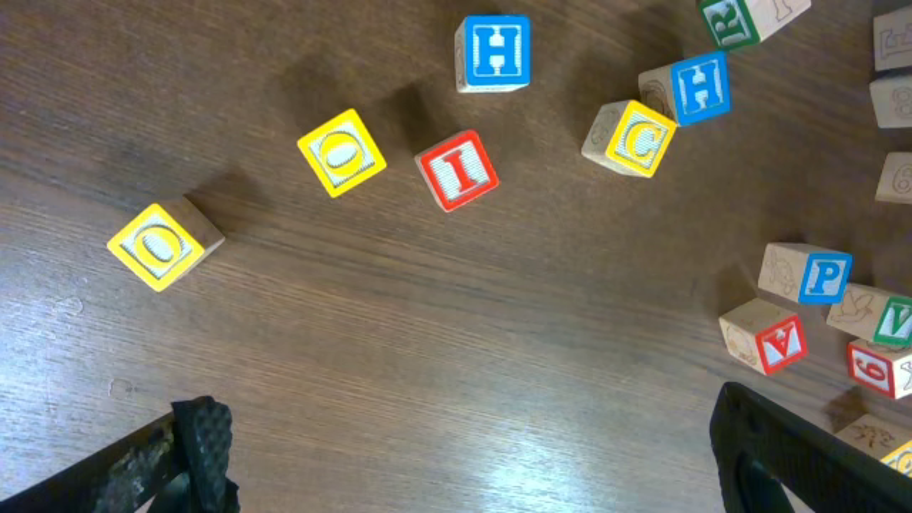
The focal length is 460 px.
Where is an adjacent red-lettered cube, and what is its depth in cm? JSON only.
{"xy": [453, 164], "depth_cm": 21.9}
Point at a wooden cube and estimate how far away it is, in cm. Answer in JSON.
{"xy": [166, 241], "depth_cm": 20.8}
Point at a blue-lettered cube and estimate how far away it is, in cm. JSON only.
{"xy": [686, 91], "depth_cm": 23.0}
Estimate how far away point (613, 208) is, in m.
0.27
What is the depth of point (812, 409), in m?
0.33
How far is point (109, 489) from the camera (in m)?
0.06
